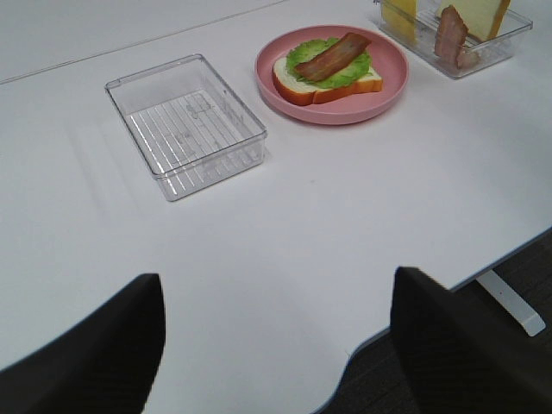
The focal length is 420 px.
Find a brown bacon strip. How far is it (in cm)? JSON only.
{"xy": [336, 58], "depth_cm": 58.8}
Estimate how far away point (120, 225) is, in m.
0.449
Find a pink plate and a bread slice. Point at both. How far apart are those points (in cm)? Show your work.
Pink plate: pixel (355, 108), depth ~ 56.3 cm
Bread slice: pixel (302, 94), depth ~ 55.7 cm
Offset in the image plane ~ 7.3 cm
Depth offset = 56.3 - 55.7 = 0.6 cm
Total distance = sqrt(offset in the image plane**2 + depth offset**2) = sqrt(7.3**2 + 0.6**2) = 7.3 cm
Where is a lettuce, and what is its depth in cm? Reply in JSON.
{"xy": [311, 47], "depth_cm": 61.7}
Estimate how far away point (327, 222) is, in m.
0.445
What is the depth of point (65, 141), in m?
0.538
